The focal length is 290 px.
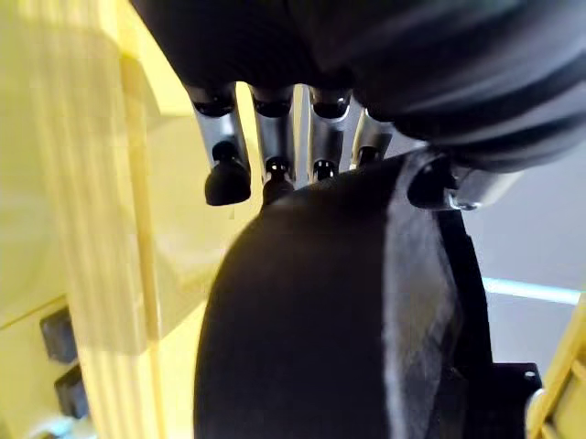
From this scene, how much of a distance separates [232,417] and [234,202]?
0.086m

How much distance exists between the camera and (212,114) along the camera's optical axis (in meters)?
0.108

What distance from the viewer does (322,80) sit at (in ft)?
0.251

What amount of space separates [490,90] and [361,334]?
0.050m

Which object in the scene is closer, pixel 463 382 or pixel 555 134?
pixel 555 134

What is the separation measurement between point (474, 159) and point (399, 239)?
0.99 inches

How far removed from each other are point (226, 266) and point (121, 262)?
14.9 centimetres

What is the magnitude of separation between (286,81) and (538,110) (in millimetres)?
60

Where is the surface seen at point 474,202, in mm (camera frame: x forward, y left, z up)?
(80, -49, 10)

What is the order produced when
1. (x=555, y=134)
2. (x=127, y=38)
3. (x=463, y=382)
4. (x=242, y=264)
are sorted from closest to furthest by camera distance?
(x=555, y=134)
(x=242, y=264)
(x=463, y=382)
(x=127, y=38)

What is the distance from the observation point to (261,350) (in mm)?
65

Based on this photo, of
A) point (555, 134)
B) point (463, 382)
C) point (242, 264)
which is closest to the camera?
point (555, 134)

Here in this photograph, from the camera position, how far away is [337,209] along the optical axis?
0.076 meters

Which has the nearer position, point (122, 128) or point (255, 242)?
point (255, 242)

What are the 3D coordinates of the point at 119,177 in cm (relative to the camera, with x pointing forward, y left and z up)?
(17.0, 10.7, 3.5)

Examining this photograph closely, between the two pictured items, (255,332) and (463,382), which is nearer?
(255,332)

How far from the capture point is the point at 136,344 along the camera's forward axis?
0.699ft

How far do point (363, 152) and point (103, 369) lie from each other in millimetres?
262

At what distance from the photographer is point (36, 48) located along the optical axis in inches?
6.30

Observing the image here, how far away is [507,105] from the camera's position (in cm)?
5.0

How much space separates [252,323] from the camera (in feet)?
0.221

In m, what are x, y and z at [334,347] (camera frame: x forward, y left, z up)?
(0.061, -0.007, -0.023)

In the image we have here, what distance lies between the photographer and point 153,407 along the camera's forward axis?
0.777ft
